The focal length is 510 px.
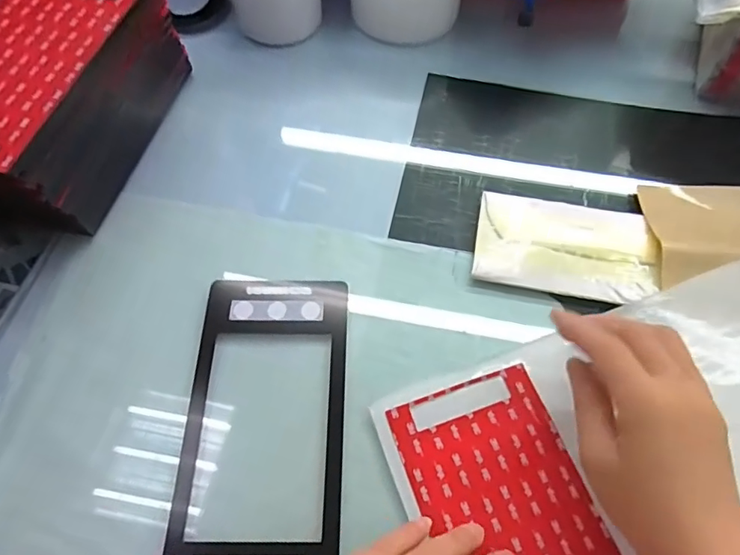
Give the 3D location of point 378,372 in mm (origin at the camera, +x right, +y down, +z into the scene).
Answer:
(6, 65, 348)

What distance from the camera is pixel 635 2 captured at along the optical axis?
558mm

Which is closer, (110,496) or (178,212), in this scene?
(110,496)

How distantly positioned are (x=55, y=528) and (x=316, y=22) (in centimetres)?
49.0

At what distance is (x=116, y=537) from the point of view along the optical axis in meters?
0.329

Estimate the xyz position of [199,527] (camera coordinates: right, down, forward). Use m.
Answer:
(-0.100, 0.147, 0.303)

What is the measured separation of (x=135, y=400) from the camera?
0.366m

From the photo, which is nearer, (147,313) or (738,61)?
(147,313)

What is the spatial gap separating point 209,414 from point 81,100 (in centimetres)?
23.0

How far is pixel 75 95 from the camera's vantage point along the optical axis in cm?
34.9

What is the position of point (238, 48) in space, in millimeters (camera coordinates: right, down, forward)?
(-132, -231, 520)

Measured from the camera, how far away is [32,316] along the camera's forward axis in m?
0.379

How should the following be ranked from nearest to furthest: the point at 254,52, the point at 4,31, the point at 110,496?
the point at 110,496 → the point at 4,31 → the point at 254,52

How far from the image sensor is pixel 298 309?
14.54 inches

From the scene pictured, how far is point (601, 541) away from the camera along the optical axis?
0.966 ft

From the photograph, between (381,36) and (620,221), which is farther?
(381,36)

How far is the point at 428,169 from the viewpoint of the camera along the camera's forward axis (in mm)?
441

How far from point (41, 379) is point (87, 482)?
3.08 inches

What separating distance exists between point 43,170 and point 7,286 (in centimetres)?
10.9

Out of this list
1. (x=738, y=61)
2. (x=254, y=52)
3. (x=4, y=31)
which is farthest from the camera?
(x=254, y=52)

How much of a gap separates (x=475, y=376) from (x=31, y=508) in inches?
11.51

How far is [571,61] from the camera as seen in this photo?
1.919 ft

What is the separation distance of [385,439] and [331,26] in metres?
0.430
